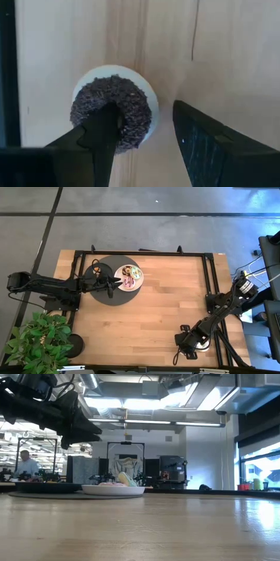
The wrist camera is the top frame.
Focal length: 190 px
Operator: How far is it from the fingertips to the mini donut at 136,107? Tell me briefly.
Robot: From the fingertips, the distance to the mini donut at 136,107 comes to 1.3 cm.
